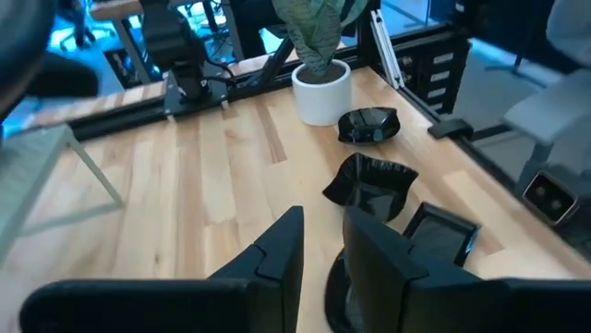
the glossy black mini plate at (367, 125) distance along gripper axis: 32.8 cm
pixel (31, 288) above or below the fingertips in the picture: below
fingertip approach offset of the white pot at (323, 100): 37.6 cm
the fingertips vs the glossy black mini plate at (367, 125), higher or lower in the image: lower
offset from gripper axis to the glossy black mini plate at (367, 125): right by 9.0 cm, down by 3.1 cm
